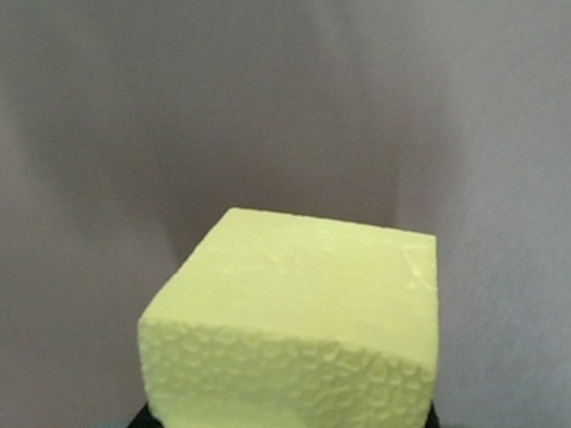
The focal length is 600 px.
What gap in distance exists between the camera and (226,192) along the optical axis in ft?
0.66

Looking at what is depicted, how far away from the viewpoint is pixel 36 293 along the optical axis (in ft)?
0.74

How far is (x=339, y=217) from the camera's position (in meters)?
0.20

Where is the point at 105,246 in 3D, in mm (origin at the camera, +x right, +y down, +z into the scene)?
(-63, 11, 215)

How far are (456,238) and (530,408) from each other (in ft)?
0.22

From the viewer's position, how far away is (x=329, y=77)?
18.7 cm

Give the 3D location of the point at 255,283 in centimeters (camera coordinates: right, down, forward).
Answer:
(-0.6, 1.4, 12.6)

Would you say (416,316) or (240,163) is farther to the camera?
(240,163)

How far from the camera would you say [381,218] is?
0.639 feet

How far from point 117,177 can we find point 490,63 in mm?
128

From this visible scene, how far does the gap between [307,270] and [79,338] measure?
128 millimetres

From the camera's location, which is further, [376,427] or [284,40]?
[284,40]

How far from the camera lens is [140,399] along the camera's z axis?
0.748 ft

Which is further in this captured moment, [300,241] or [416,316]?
[300,241]

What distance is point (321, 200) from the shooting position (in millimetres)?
197

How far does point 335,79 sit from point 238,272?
0.08m

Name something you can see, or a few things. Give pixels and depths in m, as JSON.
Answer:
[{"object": "yellow block", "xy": [293, 388], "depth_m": 0.113}]

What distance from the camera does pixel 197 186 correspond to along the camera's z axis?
20.4 cm
